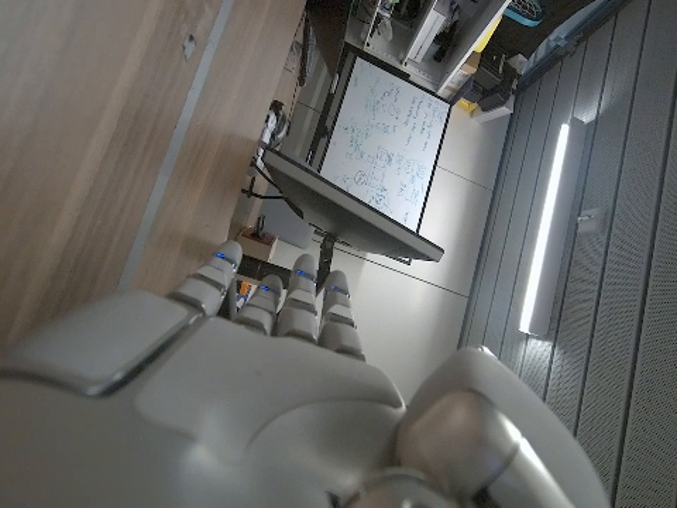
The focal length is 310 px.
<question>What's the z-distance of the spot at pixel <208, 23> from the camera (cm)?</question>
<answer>25</answer>
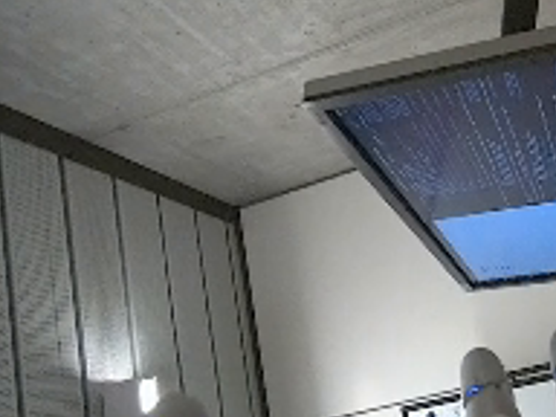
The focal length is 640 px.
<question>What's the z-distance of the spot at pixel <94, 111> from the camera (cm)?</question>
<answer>207</answer>
